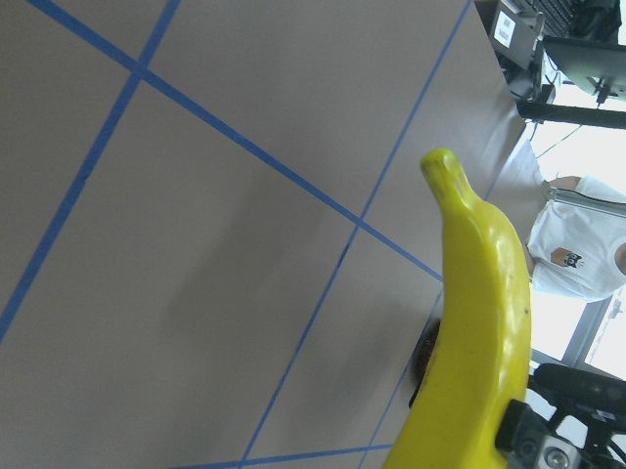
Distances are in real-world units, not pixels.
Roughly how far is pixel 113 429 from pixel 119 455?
0.04 meters

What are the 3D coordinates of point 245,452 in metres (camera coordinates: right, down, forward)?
(-0.106, 0.343, 0.717)

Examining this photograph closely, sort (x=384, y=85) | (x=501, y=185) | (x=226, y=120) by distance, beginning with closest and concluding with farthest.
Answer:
(x=226, y=120), (x=384, y=85), (x=501, y=185)

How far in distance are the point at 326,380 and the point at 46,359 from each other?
51.7 cm

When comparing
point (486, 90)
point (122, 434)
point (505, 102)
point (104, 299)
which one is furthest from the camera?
point (505, 102)

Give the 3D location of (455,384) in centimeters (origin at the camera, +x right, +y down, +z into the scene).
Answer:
(5.6, 5.9, 18.0)

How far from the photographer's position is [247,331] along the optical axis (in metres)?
0.62

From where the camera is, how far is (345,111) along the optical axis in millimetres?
629

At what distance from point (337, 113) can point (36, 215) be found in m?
0.39

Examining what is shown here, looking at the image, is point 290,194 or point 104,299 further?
point 290,194

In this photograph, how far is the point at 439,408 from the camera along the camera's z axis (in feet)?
0.58

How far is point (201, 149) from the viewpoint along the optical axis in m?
0.47

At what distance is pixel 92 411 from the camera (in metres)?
0.48

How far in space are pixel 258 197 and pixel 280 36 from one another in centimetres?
18.5

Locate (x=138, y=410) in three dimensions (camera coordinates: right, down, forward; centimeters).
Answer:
(-20.3, 20.3, 52.7)

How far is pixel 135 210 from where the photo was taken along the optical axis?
441mm

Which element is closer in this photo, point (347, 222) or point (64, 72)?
point (64, 72)

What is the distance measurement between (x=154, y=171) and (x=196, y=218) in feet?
0.25

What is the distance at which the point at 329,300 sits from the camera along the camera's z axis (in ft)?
2.48

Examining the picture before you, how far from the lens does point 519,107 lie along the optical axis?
45.11 inches

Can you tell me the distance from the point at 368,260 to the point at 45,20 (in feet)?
1.95

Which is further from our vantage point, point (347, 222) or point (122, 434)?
point (347, 222)

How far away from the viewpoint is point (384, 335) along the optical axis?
0.96 meters
